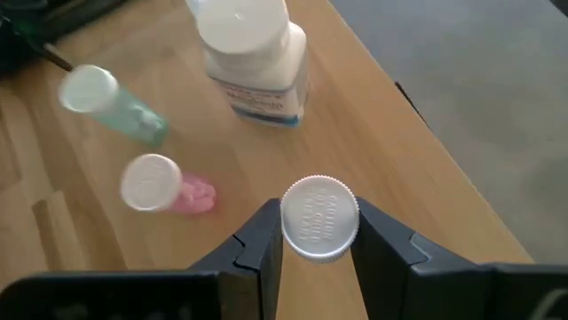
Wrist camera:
the small pink bottle, width
(in cm) Roughly is fine. Digits only.
2
Tell me the distance between the camera and the white cap at (318,204). (in cm) Roughly is fine. Digits only.
9
Where along the depth axis is the small pink bottle, counting from the camera in cm? Roughly is fine. Digits only.
13
